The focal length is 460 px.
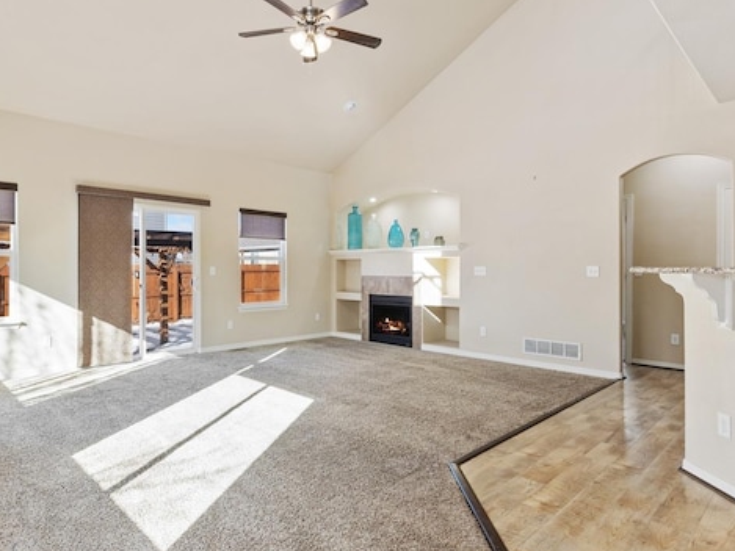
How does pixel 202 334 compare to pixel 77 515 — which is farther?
pixel 202 334

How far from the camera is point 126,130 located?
557 cm

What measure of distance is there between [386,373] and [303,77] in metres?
3.77

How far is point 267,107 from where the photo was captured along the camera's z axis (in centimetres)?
599

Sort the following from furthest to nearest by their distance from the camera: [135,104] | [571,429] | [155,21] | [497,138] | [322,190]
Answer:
1. [322,190]
2. [497,138]
3. [135,104]
4. [155,21]
5. [571,429]

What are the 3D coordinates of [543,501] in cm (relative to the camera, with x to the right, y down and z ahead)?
(89, 116, 245)

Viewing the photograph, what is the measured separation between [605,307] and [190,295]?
532 centimetres

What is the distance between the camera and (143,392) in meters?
4.27

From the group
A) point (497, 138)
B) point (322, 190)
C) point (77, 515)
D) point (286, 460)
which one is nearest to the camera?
point (77, 515)

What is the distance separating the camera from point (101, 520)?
2.06 metres

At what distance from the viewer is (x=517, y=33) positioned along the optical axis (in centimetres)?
587

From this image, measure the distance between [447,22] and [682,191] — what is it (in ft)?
11.5

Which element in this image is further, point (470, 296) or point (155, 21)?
point (470, 296)

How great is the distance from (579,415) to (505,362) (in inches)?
83.2

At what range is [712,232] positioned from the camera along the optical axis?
572 centimetres

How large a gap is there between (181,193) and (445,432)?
4.81 m

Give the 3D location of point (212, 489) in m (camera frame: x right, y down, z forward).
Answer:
(-0.85, 1.16, 2.41)

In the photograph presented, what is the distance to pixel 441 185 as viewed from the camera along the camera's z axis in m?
6.75

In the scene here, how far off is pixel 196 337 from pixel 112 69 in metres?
3.56

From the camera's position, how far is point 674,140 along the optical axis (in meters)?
4.88

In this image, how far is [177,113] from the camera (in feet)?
18.3

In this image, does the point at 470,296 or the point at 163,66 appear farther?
the point at 470,296

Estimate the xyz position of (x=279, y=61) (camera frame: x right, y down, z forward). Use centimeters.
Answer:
(-105, -251, 529)
